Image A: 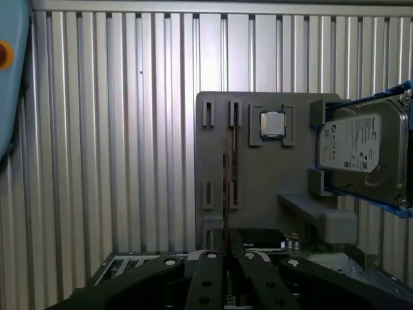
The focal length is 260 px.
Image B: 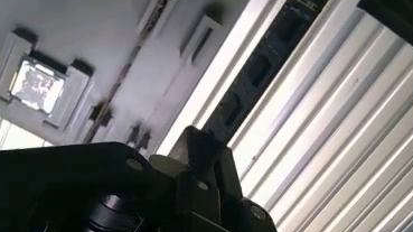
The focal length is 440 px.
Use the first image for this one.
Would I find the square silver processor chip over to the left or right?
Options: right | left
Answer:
right
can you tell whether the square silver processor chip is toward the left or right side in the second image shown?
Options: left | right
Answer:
left
